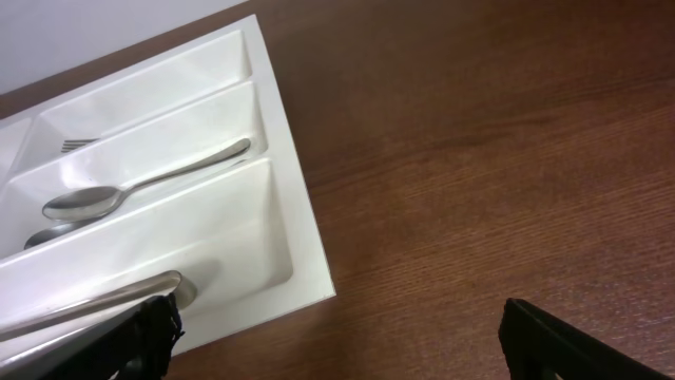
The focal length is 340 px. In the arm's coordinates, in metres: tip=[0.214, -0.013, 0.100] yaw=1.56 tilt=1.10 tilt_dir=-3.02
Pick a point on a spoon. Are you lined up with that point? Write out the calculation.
Spoon: pixel (88, 204)
Spot straight below the gripper: (386, 379)
Gap right in the image ~ -0.256 m
Gap up in the image ~ 0.144 m
Image right, in the arm's axes = (cos(yaw), sin(yaw)) = (cos(1.56), sin(1.56)) = (0.011, 1.000)
Image up, in the arm's axes = (-sin(yaw), cos(yaw)) = (-1.000, 0.011)
Move = gap right * image right + gap up * image up = -0.256 * (0.011, 1.000) + 0.144 * (-1.000, 0.011) = (-0.147, -0.254) m
Goal = tip + move = (0.214, -0.013) + (-0.147, -0.254) = (0.067, -0.267) m
Distance to move = sqrt((-0.147)**2 + (-0.254)**2) = 0.293 m
Lined up (within 0.02 m)? 0.293 >= 0.02, so no
